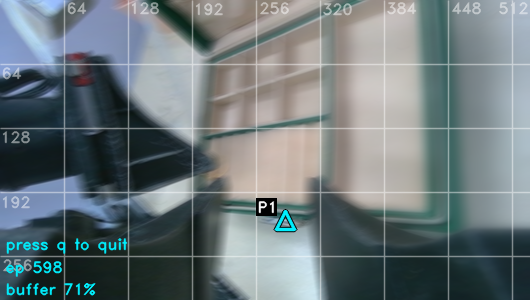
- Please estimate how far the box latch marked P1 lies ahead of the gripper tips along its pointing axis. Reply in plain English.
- Roughly 9 millimetres ahead of the tips.
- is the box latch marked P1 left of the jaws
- no
